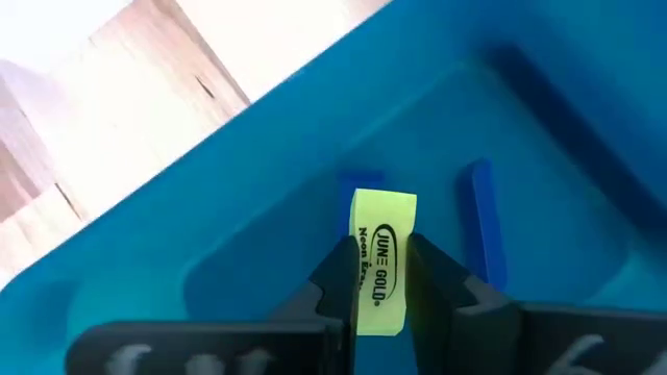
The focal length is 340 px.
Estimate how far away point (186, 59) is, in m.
0.157
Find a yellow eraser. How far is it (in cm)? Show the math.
Position in the image: (383, 211)
Edge pixels: (370, 335), (385, 190)
Span in pixels = √((385 − 370)² + (335 − 190)²) = 146 px
Real span ≈ 4.5 cm
Depth = focal length × real span ÷ span in pixels = 340 × 4.5 ÷ 146 = 10.5 cm
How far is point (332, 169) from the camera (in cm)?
14.6
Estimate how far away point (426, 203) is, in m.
0.143
